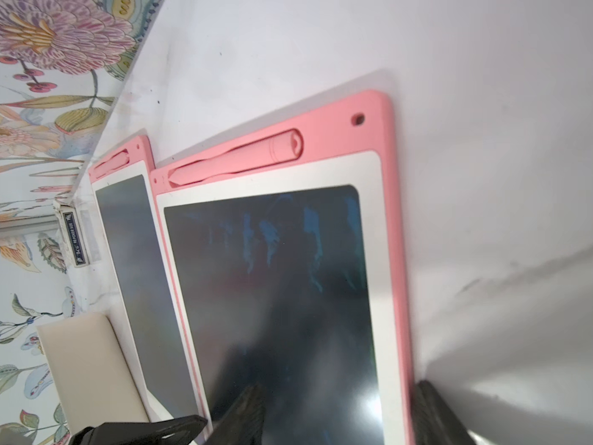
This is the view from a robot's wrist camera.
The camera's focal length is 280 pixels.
From the camera's view, which of the two is not the rightmost: the tablet at pixel (120, 184) or the pink stylus at pixel (278, 149)? Return JSON. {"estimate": "the tablet"}
With the origin at the tablet at pixel (120, 184) and x increasing to the left in the image, is the pink stylus at pixel (278, 149)'s x coordinate negative or positive? Return JSON. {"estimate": "negative"}
